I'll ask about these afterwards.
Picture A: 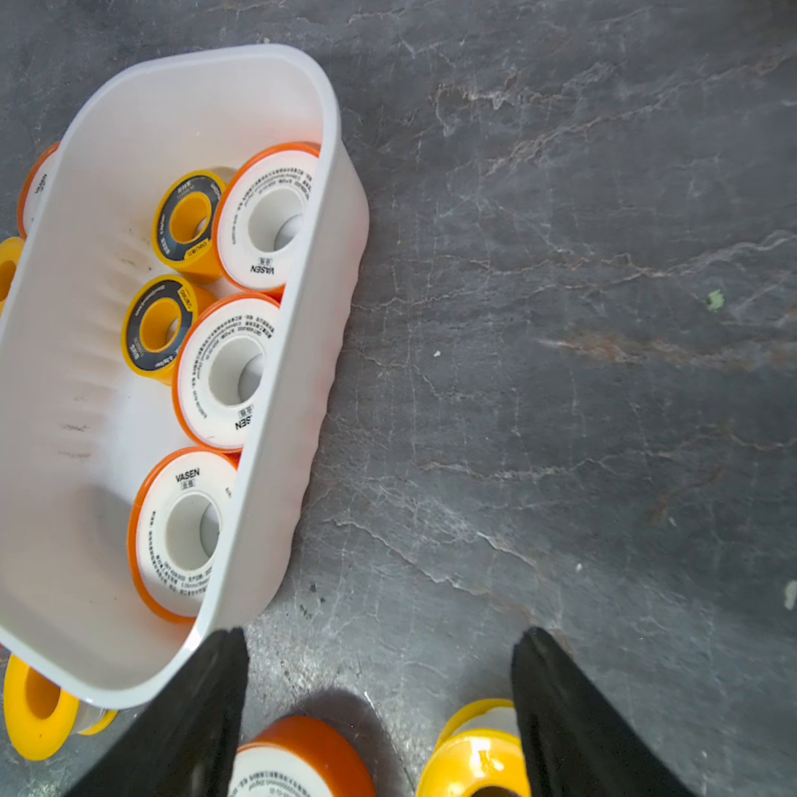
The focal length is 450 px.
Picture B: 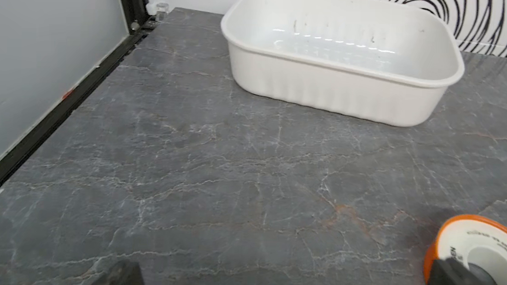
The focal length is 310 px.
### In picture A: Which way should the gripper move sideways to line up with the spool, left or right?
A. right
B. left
B

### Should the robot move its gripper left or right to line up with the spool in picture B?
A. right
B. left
A

